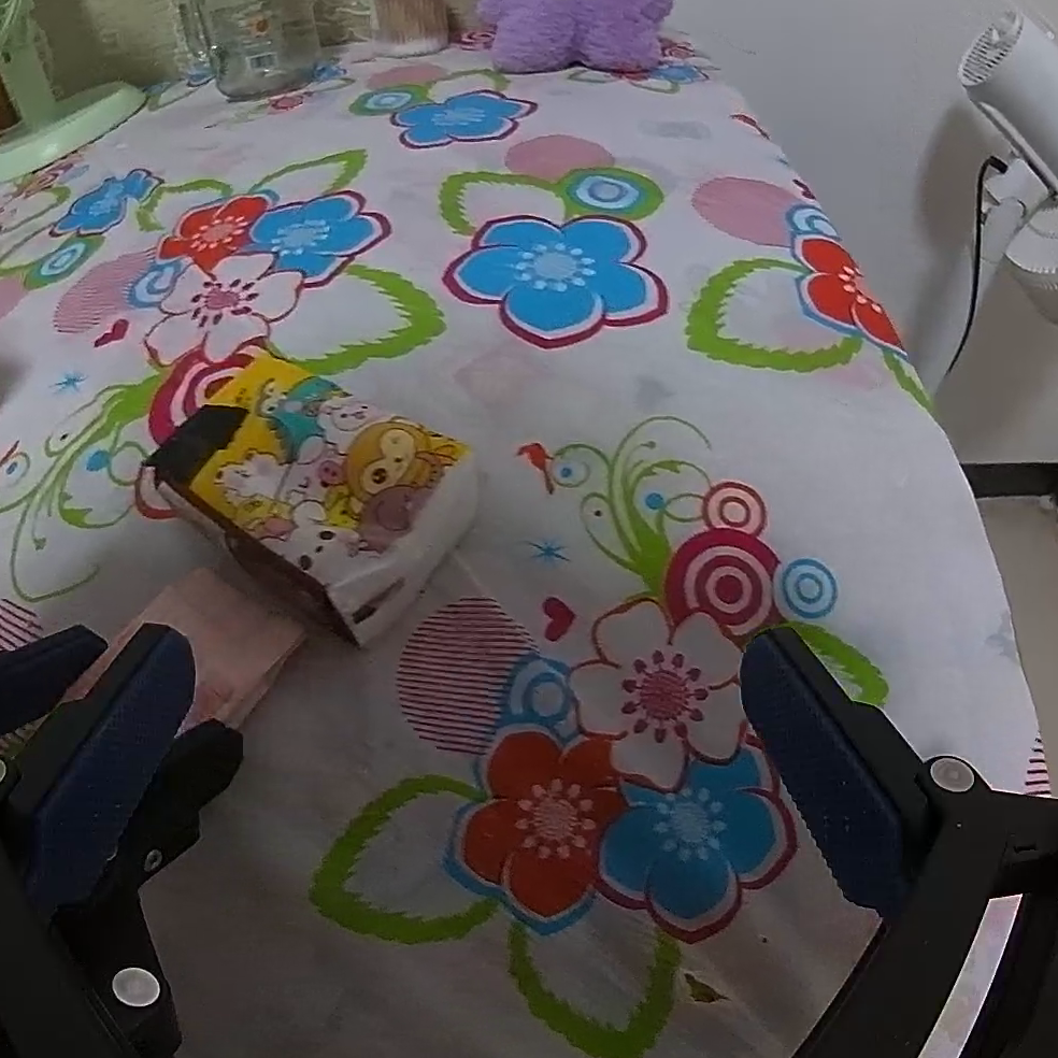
Query: If x were measured leftward from the right edge, which of the yellow cartoon-animal tissue pack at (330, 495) and the image centre would have the higher x, the object or the centre?
Result: The object
Query: Would the yellow cartoon-animal tissue pack appear on the right or left if this photo were shown mirrored?
Result: Right
